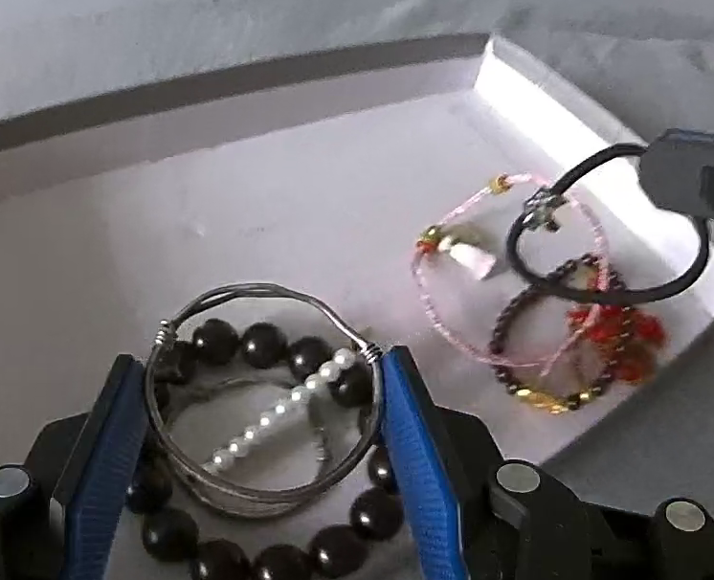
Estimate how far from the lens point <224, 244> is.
21.2 centimeters
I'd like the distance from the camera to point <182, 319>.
18.1 centimeters
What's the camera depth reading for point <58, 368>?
16.7 centimeters
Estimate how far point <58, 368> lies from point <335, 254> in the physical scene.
10.6 centimeters
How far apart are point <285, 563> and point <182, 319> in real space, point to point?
8.5 centimeters
